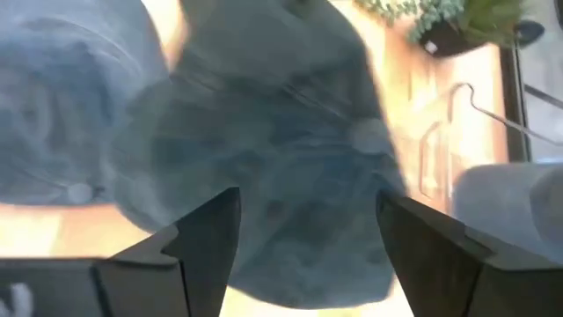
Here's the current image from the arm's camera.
### How far is the hat at (51, 151) from where the fingertips are?
21.2 cm

